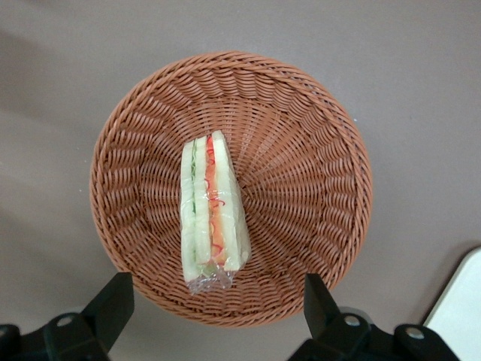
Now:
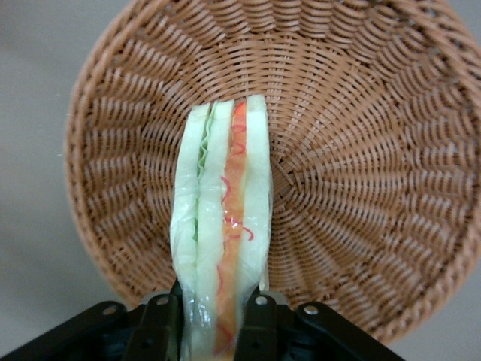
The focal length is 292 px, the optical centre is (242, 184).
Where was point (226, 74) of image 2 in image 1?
[194, 125]
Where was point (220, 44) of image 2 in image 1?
[189, 107]
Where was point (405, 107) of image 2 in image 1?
[313, 137]
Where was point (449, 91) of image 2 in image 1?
[330, 128]
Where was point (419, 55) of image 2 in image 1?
[310, 107]
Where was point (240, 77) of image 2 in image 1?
[203, 127]
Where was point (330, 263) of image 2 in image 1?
[281, 249]
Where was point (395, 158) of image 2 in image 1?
[313, 170]
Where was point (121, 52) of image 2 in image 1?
[124, 121]
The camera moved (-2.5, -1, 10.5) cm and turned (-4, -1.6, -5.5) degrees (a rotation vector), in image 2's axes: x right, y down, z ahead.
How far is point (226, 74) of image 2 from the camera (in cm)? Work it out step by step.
In image 1: (194, 125)
Lens distortion: small
Without the rotation = (194, 125) rotated by (4, 1.6, 5.5) degrees = (209, 100)
Shift in y = 100 - 74 = 26 px
Pixels from centre = 100 - 184 = -84 px
Depth = (focal length * move down - pixels from centre * move ahead) / shift = (292 * (-1) - (-84) * 10.5) / 26 = (-292 - (-882)) / 26 = 590 / 26 = 22.7 cm
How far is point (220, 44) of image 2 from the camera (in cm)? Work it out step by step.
In image 1: (189, 107)
Lens distortion: small
Without the rotation = (189, 107) rotated by (4, 1.6, 5.5) degrees = (205, 81)
Shift in y = 81 - 44 = 37 px
Pixels from centre = 81 - 184 = -103 px
Depth = (focal length * move down - pixels from centre * move ahead) / shift = (292 * (-1) - (-103) * 10.5) / 37 = (-292 - (-1081.5)) / 37 = 789.5 / 37 = 21.3 cm
